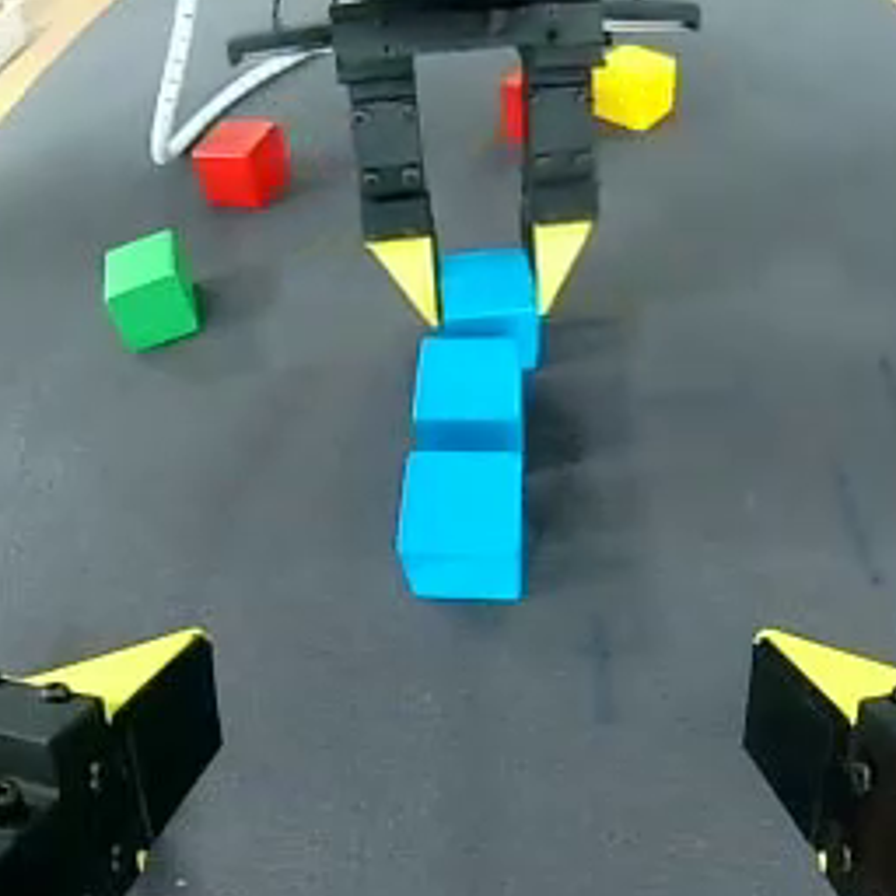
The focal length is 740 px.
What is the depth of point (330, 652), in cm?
18.7
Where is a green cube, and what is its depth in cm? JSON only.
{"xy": [148, 271], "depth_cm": 24.9}
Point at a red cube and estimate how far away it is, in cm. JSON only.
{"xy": [243, 155], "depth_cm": 29.5}
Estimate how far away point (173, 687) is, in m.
0.09
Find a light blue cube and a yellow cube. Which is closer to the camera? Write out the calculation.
Light blue cube: pixel (467, 376), depth ≈ 21.0 cm
Yellow cube: pixel (638, 78), depth ≈ 32.6 cm
Comparison: 21.0 < 32.6
Answer: light blue cube
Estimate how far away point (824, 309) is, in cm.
26.3
